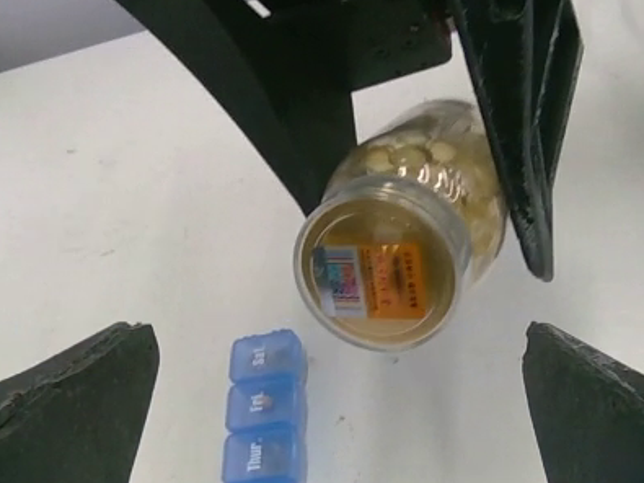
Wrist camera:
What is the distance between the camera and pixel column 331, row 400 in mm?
351 millimeters.
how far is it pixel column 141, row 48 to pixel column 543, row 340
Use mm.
611 millimeters.
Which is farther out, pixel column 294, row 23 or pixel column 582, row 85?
Pixel column 582, row 85.
